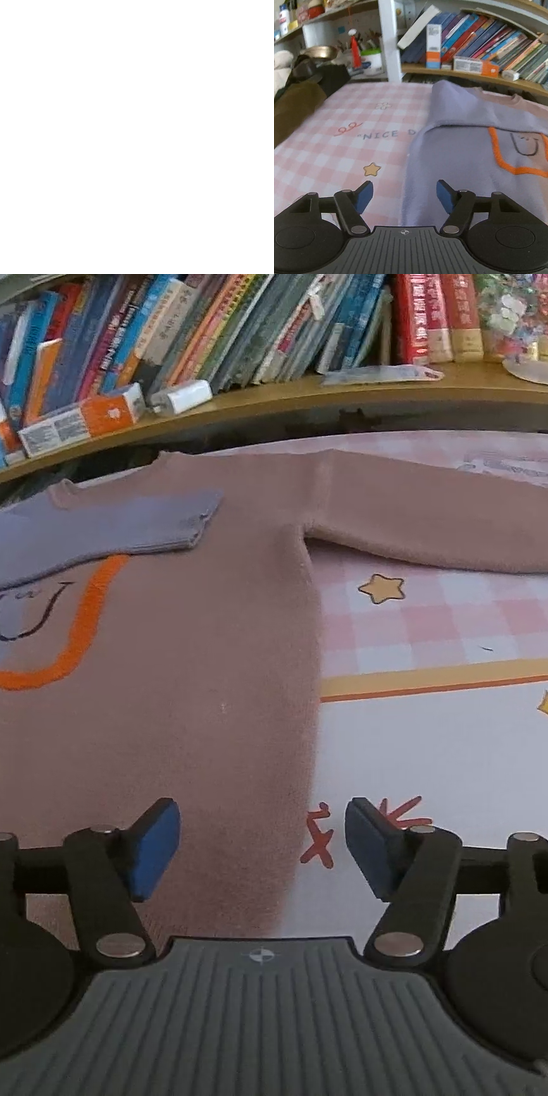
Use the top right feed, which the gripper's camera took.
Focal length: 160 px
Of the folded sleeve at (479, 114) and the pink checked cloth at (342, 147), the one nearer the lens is the pink checked cloth.
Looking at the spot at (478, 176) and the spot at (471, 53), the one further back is the spot at (471, 53).
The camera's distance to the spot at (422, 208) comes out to 6.4 inches.
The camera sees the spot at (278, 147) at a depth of 10.6 inches.
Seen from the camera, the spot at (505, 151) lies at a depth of 8.7 inches.
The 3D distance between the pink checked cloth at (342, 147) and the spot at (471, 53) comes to 18.6 inches.
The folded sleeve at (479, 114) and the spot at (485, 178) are 6.2 inches apart.
